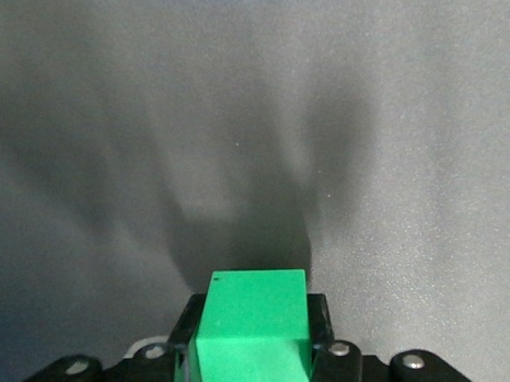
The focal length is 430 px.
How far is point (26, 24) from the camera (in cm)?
14.1
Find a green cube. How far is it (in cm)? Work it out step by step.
Pixel: (254, 346)
Edge pixels: (196, 345), (310, 342)
Span in pixels = √((310 - 196)² + (345 - 342)²) = 114 px
Real span ≈ 3.3 cm
Distance from the camera = focal length × real span / span in pixels = 430 × 3.3 / 114 = 12.4 cm
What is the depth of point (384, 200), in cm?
15.6
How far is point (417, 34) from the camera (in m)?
0.136
